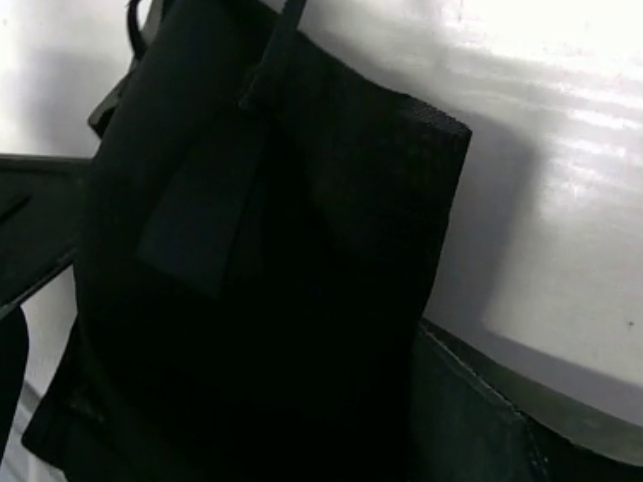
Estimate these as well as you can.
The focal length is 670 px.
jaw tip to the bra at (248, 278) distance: 16 millimeters.
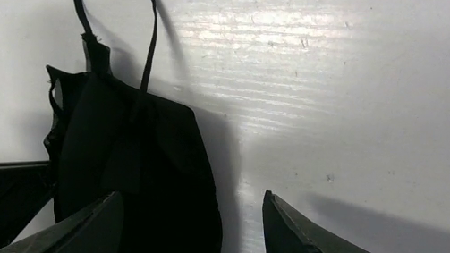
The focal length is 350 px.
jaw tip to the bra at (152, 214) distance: 46 millimeters.
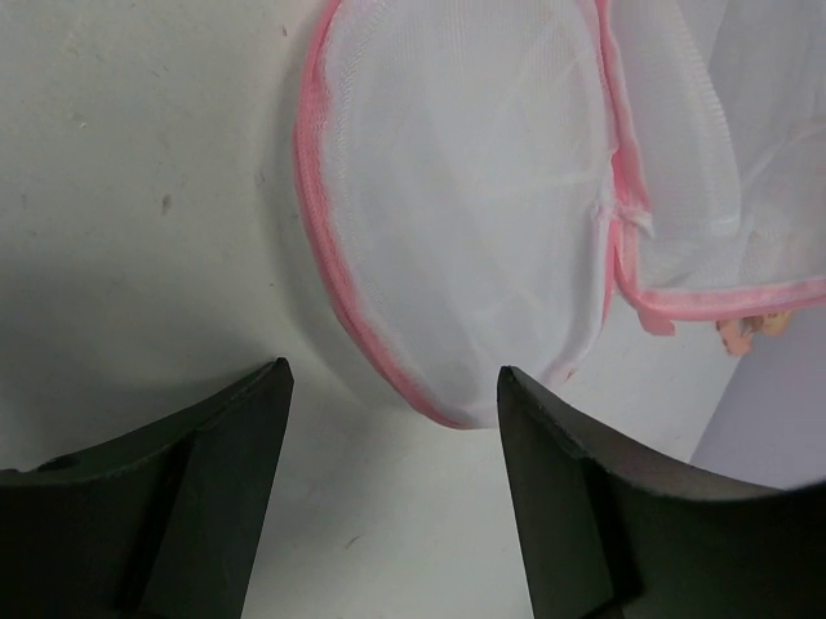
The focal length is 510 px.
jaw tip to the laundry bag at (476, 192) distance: 81 millimeters.
